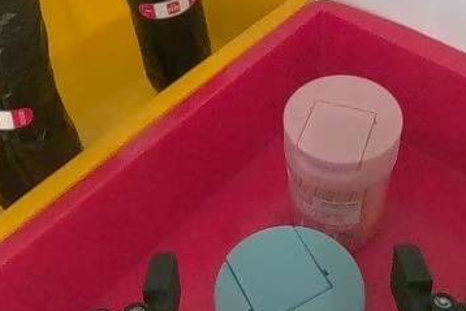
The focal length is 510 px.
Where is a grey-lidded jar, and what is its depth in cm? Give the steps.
Location: (289, 307)
Endpoints: (215, 297), (363, 297)
Span in the image = 363 - 215 = 148 px
True span ≈ 4.8 cm
Distance = focal length × true span / span in the image = 510 × 4.8 / 148 = 16.5 cm
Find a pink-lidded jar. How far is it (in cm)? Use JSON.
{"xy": [341, 151], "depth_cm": 20.1}
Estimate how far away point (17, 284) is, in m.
0.203
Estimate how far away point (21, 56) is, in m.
0.208
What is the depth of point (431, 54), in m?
0.254
